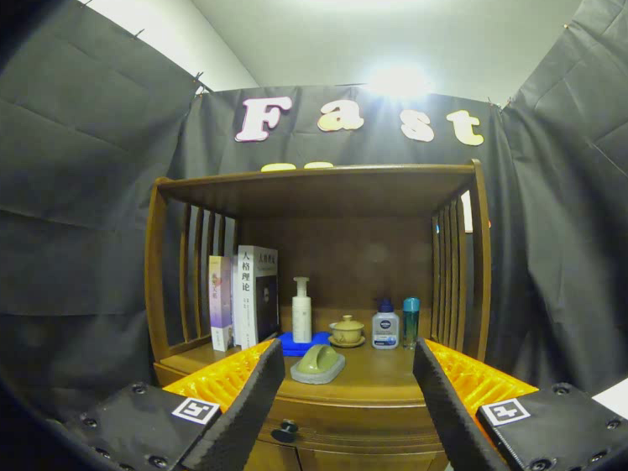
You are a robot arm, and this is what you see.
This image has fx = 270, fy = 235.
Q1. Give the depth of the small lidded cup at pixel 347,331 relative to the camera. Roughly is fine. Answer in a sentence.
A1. The small lidded cup at pixel 347,331 lies at roughly 58 centimetres from the camera.

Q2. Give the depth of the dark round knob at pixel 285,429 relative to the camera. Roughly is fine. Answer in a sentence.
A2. The dark round knob at pixel 285,429 lies at roughly 31 centimetres from the camera.

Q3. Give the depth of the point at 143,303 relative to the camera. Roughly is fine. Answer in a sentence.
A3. The point at 143,303 lies at roughly 89 centimetres from the camera.

